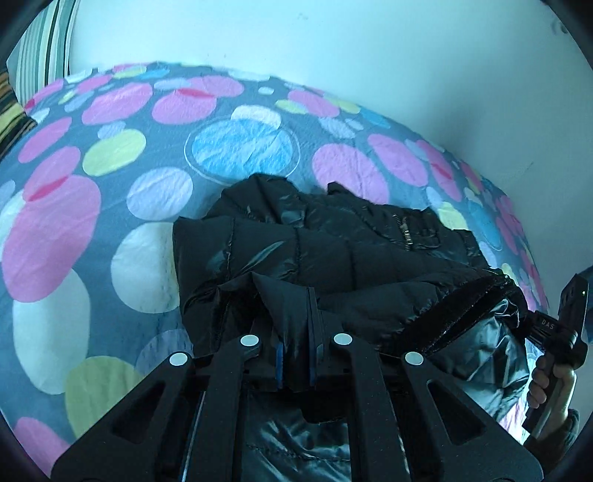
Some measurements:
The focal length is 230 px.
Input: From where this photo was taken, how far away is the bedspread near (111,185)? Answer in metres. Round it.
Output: 0.19
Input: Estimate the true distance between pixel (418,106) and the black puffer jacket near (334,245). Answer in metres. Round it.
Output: 0.63
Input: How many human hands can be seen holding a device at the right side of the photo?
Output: One human hand can be seen there.
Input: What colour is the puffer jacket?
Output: The puffer jacket is black.
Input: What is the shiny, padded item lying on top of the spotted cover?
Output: It is a puffer jacket.
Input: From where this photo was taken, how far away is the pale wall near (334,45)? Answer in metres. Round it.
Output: 0.41
